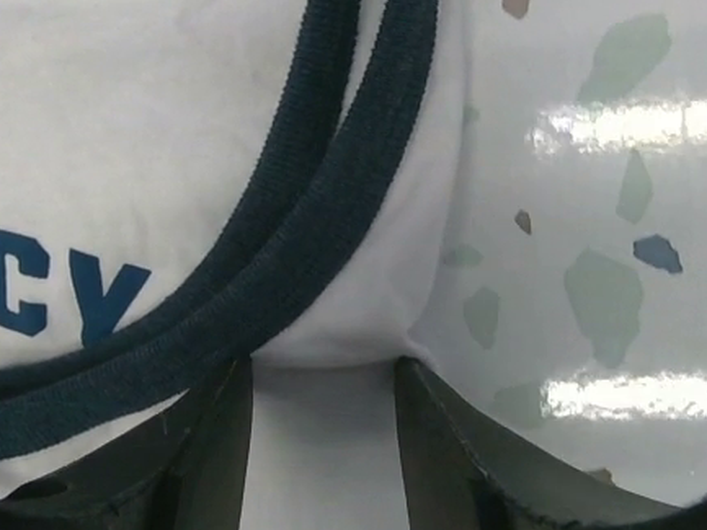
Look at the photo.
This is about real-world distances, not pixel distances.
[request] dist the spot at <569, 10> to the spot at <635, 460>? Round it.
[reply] 10 cm
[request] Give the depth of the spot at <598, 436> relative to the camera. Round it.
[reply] 15 cm
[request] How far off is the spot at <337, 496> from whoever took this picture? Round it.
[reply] 16 cm
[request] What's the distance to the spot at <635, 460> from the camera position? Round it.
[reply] 15 cm
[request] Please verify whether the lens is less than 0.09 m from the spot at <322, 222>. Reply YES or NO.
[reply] NO
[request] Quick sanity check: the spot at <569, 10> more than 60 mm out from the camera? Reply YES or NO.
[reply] YES
